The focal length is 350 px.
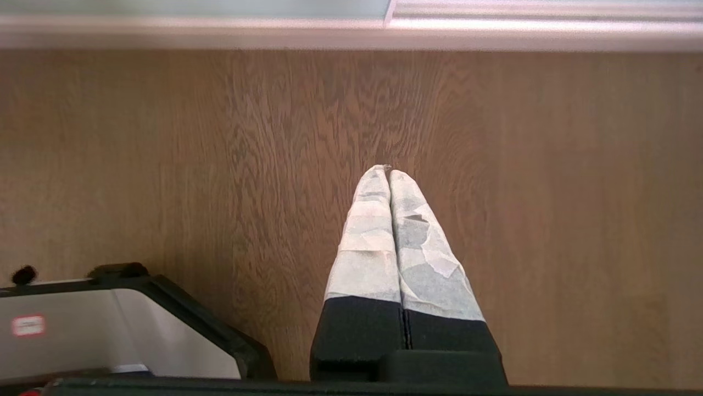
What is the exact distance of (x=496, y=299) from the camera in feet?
2.413

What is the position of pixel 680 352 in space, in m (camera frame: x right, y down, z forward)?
(0.737, 0.347, 0.789)

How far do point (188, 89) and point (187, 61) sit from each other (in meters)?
0.056

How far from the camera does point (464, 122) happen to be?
0.737m

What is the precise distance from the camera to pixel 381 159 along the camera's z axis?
0.720m

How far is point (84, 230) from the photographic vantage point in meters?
0.655

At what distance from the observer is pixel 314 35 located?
0.673 metres

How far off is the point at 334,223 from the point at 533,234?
425 mm

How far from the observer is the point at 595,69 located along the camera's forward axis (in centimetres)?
78.1

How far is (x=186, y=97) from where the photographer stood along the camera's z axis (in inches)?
27.02

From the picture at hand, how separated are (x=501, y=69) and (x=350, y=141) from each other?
36.1 cm

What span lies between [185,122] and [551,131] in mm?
756

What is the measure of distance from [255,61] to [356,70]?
20.3 cm

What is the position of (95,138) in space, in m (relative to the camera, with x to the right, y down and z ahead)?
(-0.490, -0.114, 0.665)

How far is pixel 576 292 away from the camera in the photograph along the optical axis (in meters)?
0.762

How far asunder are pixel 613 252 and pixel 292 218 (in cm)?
70.4

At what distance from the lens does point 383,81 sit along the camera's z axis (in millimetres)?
724

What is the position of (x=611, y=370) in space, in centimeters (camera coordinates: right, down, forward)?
(56.7, 37.7, 76.8)
